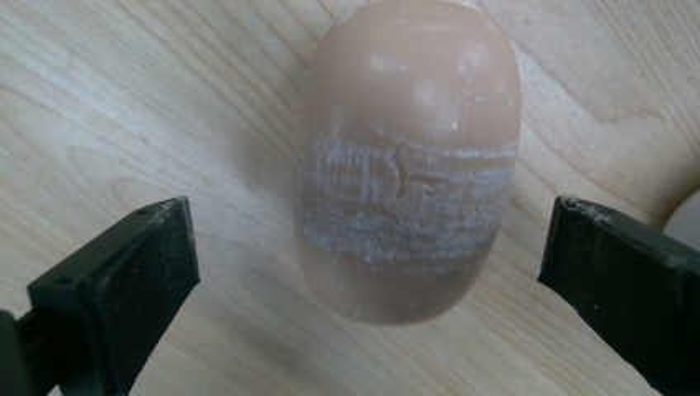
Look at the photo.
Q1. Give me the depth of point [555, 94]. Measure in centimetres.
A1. 10.3

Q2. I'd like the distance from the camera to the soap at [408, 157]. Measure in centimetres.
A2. 7.5

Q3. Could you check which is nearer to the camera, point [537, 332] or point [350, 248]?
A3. point [350, 248]

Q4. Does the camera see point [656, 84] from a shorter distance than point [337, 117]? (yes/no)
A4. No

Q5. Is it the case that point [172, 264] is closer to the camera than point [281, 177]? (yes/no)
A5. Yes

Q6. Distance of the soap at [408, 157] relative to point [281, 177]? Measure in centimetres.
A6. 5.1

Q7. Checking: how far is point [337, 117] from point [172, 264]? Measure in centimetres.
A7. 4.8

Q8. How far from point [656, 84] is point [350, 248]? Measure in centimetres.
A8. 9.8

